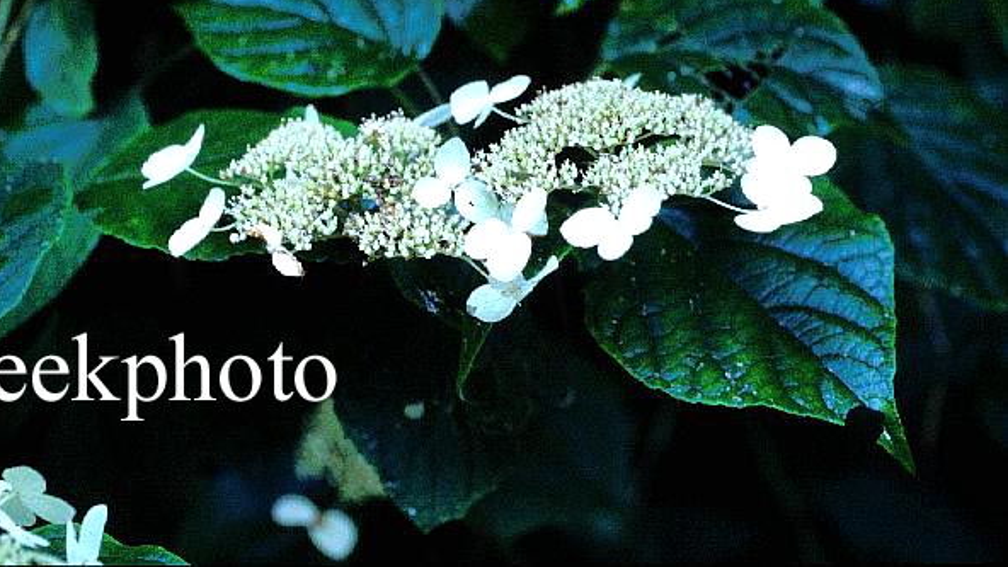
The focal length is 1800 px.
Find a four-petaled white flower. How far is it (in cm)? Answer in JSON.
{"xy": [474, 103], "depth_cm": 46.1}
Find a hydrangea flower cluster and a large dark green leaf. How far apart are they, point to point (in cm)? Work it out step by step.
Hydrangea flower cluster: at (494, 179), depth ~ 43.2 cm
Large dark green leaf: at (760, 315), depth ~ 45.6 cm
Offset across the image ~ 7.7 cm
Depth offset = 45.6 - 43.2 = 2.4 cm
Total distance = sqrt(offset across the image**2 + depth offset**2) = sqrt(7.7**2 + 2.4**2) = 8.1 cm
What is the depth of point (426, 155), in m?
0.440
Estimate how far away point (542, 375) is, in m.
0.513
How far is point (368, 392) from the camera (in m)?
0.507
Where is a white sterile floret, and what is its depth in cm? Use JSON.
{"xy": [782, 179], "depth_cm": 43.9}
